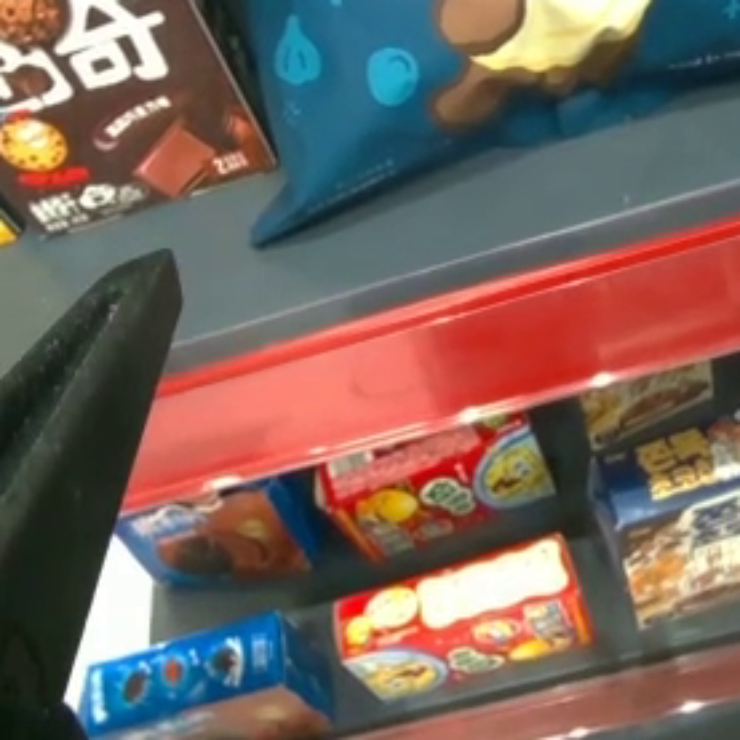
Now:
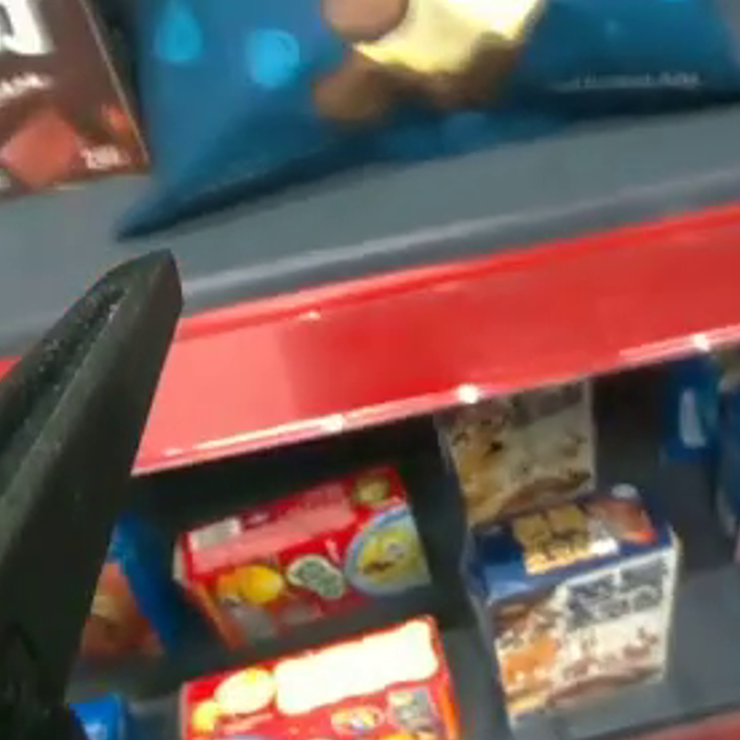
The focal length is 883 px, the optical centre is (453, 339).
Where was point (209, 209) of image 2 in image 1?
[338, 212]
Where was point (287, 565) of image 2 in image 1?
[419, 487]
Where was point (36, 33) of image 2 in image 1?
[160, 58]
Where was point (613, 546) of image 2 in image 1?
[737, 470]
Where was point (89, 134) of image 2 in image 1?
[217, 144]
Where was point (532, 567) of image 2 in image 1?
[658, 494]
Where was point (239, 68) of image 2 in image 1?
[359, 86]
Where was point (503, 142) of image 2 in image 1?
[621, 120]
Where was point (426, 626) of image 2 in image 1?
[555, 544]
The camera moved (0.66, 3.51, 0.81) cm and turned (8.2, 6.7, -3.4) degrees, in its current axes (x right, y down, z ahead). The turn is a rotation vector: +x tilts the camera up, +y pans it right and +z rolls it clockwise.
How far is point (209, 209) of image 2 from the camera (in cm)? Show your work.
In image 1: (338, 212)
Lens distortion: small
With the camera's turn undone = (338, 212) rotated by (-8.2, -6.7, 3.4) degrees = (237, 328)
Parallax in y = 328 − 209 = 119 px
Pixels from centre = 328 − 339 = -11 px
Depth = (focal length × move down − pixels from centre × move ahead) / parallax = (883 × 3.51 − (-11) × 0.81) / 119 = (3099.33 − (-8.91)) / 119 = 3108.24 / 119 = 26.1 cm
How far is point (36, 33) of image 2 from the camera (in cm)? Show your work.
In image 1: (160, 58)
Lens distortion: small
With the camera's turn undone = (160, 58) rotated by (-8.2, -6.7, 3.4) degrees = (67, 163)
Parallax in y = 163 − 33 = 130 px
Pixels from centre = 163 − 339 = -176 px
Depth = (focal length × move down − pixels from centre × move ahead) / parallax = (883 × 3.51 − (-176) × 0.81) / 130 = (3099.33 − (-142.56)) / 130 = 3241.89 / 130 = 24.9 cm
